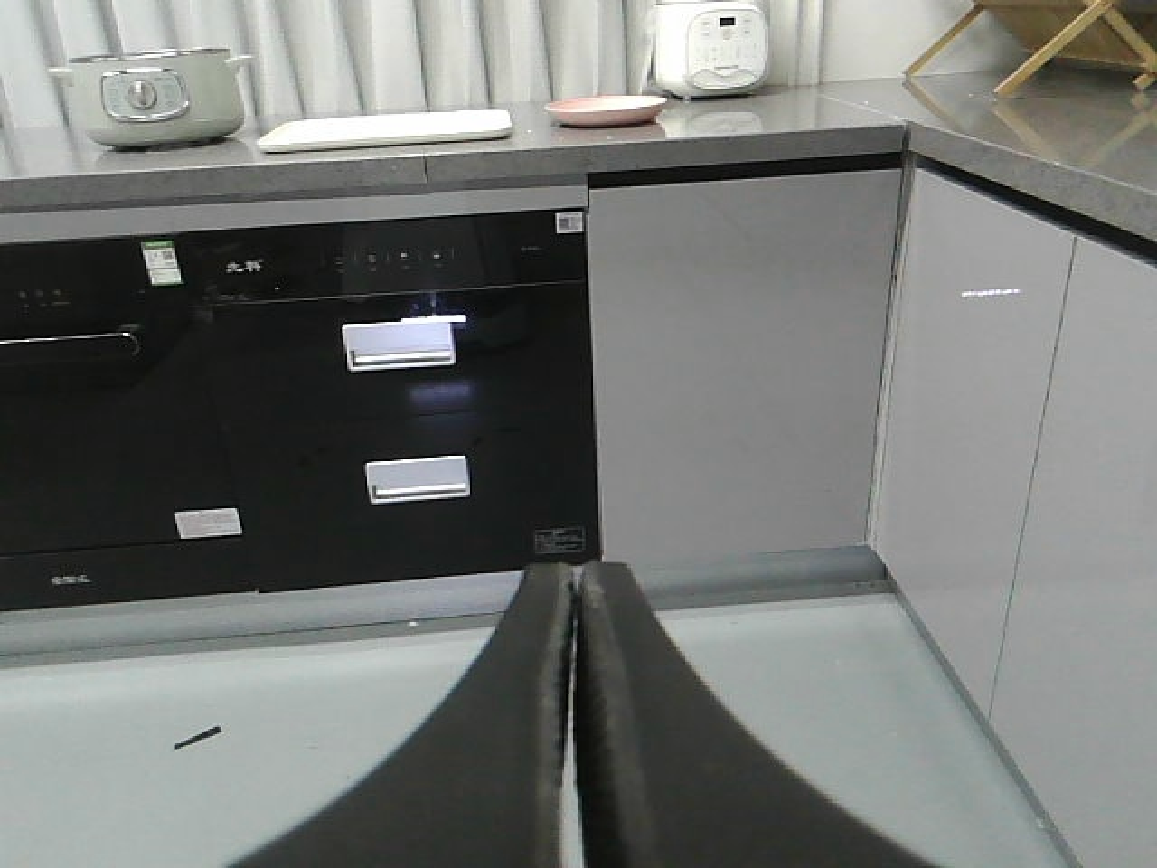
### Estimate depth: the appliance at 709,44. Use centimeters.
160.0 centimeters

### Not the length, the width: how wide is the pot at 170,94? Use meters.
0.131 meters

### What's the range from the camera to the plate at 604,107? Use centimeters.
146.1 centimeters

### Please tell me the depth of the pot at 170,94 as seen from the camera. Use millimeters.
1349 millimeters

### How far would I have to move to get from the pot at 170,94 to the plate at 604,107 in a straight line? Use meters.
0.661 meters

